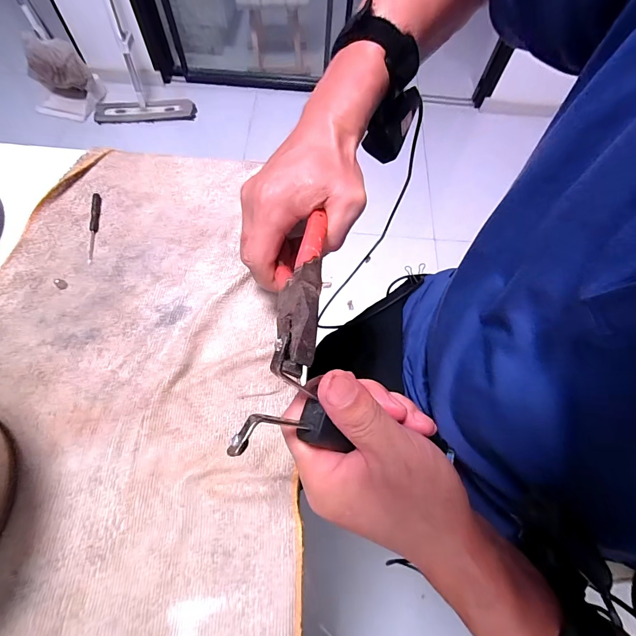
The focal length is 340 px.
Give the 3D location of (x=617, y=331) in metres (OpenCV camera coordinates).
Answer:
(0.170, 0.008, 0.191)

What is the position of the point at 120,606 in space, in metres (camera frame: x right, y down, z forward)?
(-0.126, 0.183, 0.214)

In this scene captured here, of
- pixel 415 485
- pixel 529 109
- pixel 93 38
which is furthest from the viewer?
pixel 529 109

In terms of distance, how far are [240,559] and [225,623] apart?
0.034m

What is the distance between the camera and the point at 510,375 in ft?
0.884

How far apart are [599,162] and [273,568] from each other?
0.328 metres

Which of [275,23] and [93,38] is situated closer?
[93,38]

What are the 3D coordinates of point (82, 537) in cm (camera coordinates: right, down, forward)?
(-16.0, 14.9, 22.9)

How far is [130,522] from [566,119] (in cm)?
40.1

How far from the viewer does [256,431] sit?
0.264 metres

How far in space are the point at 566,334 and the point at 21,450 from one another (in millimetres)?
397

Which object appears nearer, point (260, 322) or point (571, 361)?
point (571, 361)

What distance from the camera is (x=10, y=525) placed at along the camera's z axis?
22.9 cm

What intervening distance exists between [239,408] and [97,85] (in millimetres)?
1753

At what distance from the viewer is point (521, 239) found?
0.253m

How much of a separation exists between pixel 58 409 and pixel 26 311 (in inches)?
3.93

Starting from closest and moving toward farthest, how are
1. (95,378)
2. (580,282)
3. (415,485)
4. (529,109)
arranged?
(415,485), (580,282), (95,378), (529,109)

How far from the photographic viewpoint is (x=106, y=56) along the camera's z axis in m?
1.364

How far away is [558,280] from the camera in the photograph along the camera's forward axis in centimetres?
22.3

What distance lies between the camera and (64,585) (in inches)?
8.60

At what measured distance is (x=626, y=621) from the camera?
0.962ft

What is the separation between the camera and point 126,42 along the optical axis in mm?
1201

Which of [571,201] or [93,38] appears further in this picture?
[93,38]
